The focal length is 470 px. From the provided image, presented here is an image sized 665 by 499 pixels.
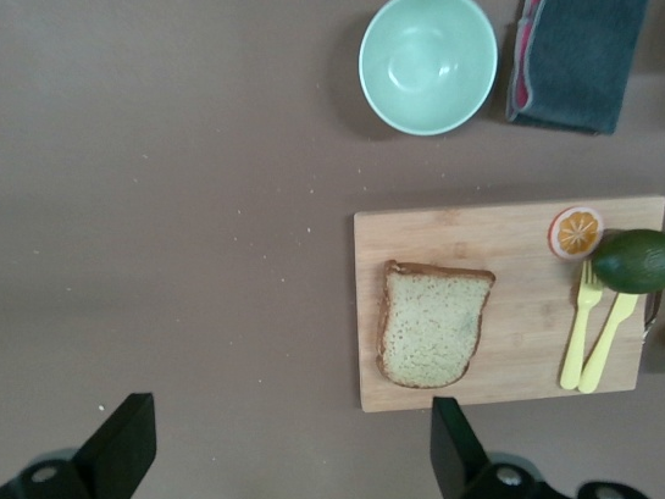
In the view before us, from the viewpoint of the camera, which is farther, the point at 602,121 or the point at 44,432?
the point at 44,432

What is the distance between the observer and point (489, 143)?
0.479m

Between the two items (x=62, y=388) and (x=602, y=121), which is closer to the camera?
(x=602, y=121)

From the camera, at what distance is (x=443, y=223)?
0.491 meters

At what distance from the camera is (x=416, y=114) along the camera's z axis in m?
0.441

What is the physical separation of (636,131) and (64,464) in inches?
21.92

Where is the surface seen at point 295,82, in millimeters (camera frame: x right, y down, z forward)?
(-35, -161, 450)

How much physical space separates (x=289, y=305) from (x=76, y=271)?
0.230m

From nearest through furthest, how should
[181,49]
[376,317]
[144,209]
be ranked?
1. [181,49]
2. [144,209]
3. [376,317]

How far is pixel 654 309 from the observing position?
54.6cm

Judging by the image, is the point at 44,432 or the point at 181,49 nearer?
the point at 181,49

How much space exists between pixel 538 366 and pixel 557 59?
33.7 centimetres

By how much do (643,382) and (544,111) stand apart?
1.226ft

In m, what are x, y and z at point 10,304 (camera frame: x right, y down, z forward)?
(-0.349, 0.059, 0.506)

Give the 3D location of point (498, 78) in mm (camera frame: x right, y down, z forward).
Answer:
(163, -168, 459)

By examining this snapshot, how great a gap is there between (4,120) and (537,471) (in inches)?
28.85

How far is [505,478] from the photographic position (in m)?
0.104

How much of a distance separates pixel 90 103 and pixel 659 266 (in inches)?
22.28

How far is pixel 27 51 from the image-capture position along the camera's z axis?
428 millimetres

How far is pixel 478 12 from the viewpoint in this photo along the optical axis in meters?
0.388

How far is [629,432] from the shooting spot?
0.602 m

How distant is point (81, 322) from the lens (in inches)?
20.37

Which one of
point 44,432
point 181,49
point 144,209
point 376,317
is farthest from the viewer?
point 44,432
